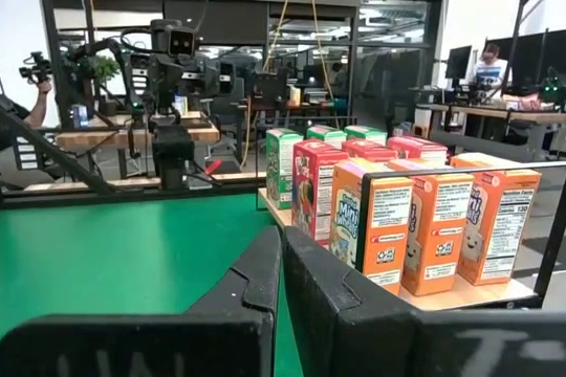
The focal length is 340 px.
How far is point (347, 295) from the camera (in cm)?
6.4
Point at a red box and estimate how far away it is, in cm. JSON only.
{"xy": [318, 156], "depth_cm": 40.5}
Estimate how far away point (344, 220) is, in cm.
32.8
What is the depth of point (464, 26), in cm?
427.3
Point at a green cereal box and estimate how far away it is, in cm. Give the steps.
Pixel: (283, 137)
Edge pixels: (284, 129), (284, 208)
Apparent size = 208 − 129 = 79 px
True size ≈ 12.7 cm
Depth = focal length × true size / apparent size = 340 × 12.7 / 79 = 54.7 cm
